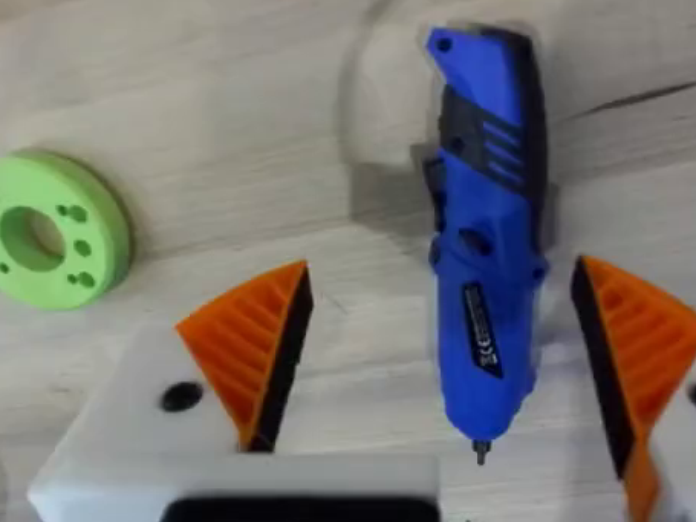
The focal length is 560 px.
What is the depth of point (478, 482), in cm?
35.2
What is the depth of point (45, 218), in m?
0.31
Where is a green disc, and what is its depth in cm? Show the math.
Location: (43, 222)
Edges: (8, 157), (82, 305)
Span in pixels = √((82 − 8)² + (305 − 157)²) = 165 px
True span ≈ 8.4 cm
Distance = focal length × true span / span in pixels = 560 × 8.4 / 165 = 28.5 cm
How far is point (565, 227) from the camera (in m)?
0.28
